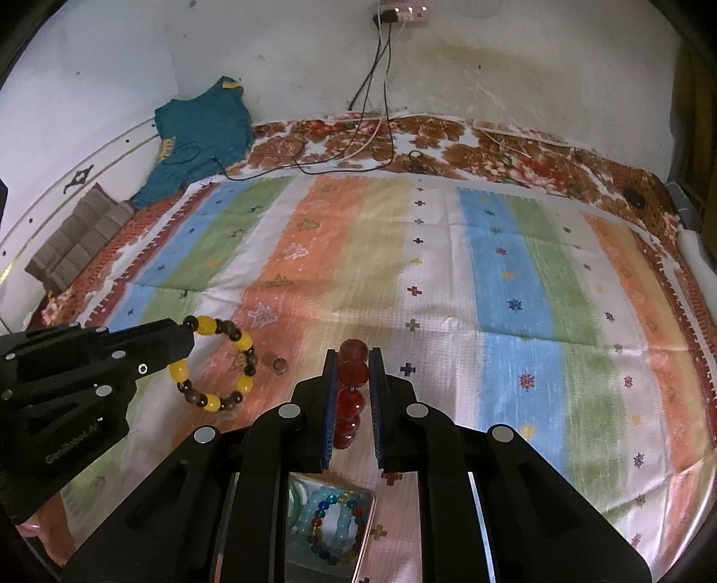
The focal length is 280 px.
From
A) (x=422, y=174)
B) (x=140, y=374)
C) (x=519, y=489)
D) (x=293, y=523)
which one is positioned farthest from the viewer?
(x=422, y=174)

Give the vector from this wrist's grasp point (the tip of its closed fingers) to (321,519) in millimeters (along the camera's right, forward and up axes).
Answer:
(-32, 51, -161)

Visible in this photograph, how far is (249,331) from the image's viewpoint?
0.331 meters

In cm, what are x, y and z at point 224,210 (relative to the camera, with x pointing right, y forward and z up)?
(-29.6, 54.6, 18.4)

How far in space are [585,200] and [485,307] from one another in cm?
57.2

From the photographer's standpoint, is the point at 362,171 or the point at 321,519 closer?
the point at 321,519

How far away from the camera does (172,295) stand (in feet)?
1.226

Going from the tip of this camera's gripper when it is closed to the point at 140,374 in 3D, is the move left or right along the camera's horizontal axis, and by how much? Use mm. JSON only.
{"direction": "left", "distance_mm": 96}

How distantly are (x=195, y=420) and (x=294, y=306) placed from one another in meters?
0.190

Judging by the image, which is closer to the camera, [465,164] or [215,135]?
[465,164]

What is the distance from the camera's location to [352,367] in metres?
0.118

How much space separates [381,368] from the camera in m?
0.103

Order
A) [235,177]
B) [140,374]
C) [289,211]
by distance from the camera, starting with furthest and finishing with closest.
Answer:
[235,177]
[289,211]
[140,374]

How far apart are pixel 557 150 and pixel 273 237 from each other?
2.882ft

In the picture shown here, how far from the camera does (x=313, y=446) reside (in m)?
0.067

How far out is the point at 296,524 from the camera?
175 millimetres

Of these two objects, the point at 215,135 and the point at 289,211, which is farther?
the point at 215,135

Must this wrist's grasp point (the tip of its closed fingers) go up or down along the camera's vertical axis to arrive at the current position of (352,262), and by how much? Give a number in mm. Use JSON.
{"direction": "up", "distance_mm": 82}

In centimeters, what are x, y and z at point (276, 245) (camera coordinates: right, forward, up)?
(-13.5, 44.4, 8.0)

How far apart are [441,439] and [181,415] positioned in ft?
0.981

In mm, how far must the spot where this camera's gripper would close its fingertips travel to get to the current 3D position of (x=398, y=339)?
187

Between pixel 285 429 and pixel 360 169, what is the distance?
0.652 m

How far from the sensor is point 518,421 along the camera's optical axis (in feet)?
0.752

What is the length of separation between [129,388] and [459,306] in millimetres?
340

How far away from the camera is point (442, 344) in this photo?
0.977 ft

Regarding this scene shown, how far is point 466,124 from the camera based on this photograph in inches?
27.64

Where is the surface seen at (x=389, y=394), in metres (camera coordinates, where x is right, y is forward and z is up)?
(0.011, 0.088, -0.034)
